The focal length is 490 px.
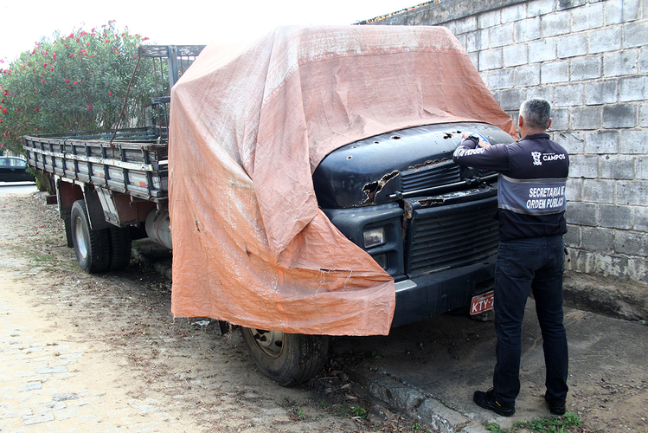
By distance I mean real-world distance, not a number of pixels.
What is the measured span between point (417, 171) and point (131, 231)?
4.94m

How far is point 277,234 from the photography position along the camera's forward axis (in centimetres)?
294

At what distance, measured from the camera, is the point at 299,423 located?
3.22 meters

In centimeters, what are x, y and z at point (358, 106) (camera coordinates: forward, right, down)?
(379, 27, -84)

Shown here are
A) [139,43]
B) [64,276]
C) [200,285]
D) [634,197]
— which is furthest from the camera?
[139,43]

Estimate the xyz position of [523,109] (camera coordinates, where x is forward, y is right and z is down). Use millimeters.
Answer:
(3002, 1214, -649)

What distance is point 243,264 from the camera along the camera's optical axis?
10.8 feet

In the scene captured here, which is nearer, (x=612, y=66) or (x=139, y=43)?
(x=612, y=66)

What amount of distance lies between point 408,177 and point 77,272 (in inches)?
222

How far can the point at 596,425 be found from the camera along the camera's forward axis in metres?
2.96

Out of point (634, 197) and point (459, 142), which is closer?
point (459, 142)

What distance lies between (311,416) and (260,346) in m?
0.70

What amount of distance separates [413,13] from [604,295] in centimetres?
413

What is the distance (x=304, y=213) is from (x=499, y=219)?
3.94 ft

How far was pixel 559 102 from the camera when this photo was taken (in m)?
4.99

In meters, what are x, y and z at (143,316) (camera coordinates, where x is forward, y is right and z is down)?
(5.34, -1.95, 1.08)

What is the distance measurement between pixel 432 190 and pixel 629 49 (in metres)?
2.65

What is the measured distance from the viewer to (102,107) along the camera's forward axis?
11.9 metres

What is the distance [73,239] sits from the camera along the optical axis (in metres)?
7.37

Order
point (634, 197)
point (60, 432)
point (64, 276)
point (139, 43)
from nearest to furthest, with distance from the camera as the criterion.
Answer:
point (60, 432)
point (634, 197)
point (64, 276)
point (139, 43)

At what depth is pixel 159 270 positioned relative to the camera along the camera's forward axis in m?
7.08

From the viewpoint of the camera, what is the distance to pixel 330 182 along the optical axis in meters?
3.13

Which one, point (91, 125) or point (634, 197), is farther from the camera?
point (91, 125)
